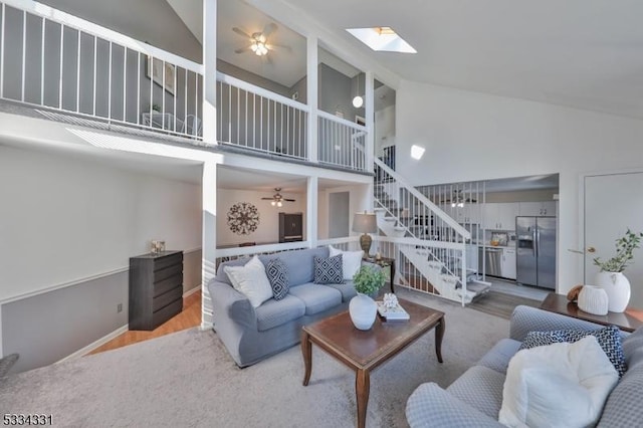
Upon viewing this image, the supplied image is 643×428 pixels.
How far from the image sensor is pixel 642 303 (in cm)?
294

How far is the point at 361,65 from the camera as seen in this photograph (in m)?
4.81

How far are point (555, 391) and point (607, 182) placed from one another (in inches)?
149

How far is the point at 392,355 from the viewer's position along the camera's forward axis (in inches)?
68.1

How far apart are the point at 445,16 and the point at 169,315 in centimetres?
541

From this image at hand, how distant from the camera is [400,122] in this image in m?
5.61

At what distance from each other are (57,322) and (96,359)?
907 mm

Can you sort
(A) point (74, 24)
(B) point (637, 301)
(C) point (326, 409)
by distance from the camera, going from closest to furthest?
(C) point (326, 409)
(A) point (74, 24)
(B) point (637, 301)

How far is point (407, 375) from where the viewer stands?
214 cm

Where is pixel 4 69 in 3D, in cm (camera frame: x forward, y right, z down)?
(222, -294, -134)

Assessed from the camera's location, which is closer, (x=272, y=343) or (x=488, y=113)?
(x=272, y=343)

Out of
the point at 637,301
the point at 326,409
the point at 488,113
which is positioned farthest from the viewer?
the point at 488,113

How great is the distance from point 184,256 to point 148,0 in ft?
14.1

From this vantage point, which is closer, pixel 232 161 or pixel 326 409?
pixel 326 409

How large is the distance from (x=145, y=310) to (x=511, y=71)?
597 cm

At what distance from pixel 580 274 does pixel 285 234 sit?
5955 mm

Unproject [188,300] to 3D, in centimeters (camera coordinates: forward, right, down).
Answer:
(443, -246, 161)

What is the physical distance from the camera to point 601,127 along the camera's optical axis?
10.5ft

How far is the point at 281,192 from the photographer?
22.6 feet

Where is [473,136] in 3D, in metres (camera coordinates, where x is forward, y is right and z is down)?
(4.43, 2.81, -1.44)

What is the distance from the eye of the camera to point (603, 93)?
2689 millimetres

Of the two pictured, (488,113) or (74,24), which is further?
(488,113)

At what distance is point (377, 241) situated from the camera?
205 inches
